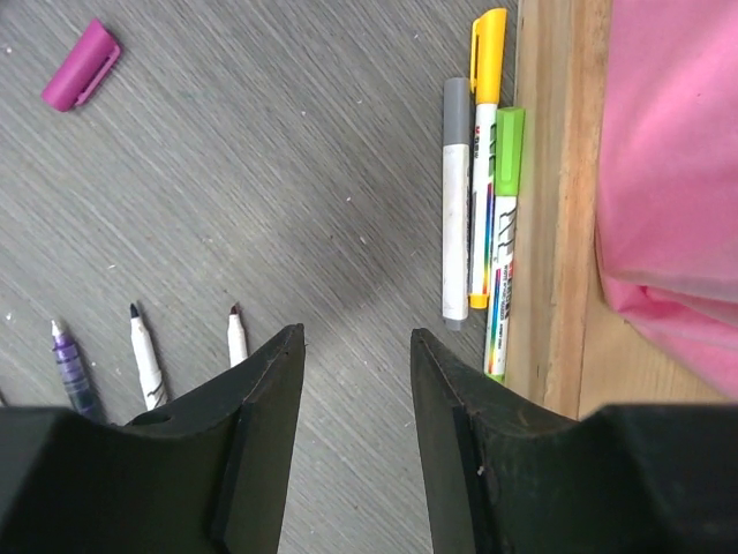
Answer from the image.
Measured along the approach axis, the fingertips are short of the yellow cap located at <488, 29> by 140 mm.
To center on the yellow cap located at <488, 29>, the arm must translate right.
